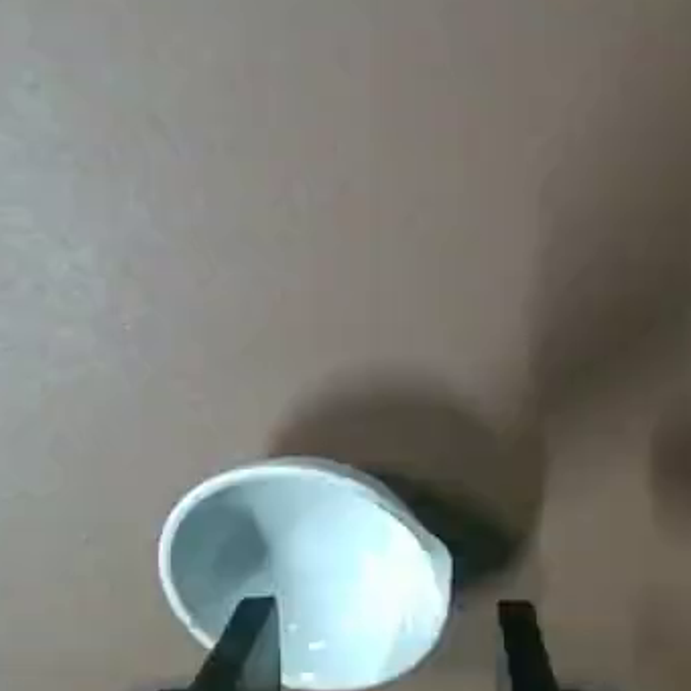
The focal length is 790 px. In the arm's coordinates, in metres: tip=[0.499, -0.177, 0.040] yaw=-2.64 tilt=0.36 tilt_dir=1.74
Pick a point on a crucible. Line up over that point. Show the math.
Crucible: pixel (358, 580)
Where the gripper would land: (404, 571)
Error right in the picture ~ -0.012 m
Error up in the picture ~ -0.009 m
Picture right, in the arm's axes = (cos(yaw), sin(yaw)) = (cos(-2.64), sin(-2.64)) = (-0.877, -0.481)
Picture up, in the arm's axes = (-sin(yaw), cos(yaw)) = (0.481, -0.877)
Move = error right * picture right + error up * picture up = -0.012 * (-0.877, -0.481) + (-0.009) * (0.481, -0.877) = (0.006, 0.014) m
Goal = tip + move = (0.499, -0.177) + (0.006, 0.014) = (0.505, -0.163) m
Length of the move = sqrt(0.006**2 + 0.014**2) = 0.015 m
Lined up already (within 0.02 m)? 0.015 < 0.02, so yes
